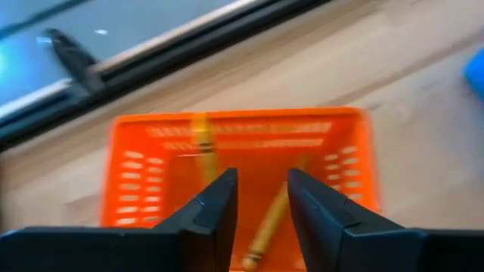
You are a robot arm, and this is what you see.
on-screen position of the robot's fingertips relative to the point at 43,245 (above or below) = above
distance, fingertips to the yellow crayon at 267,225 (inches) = 3
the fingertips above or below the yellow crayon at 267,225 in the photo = above
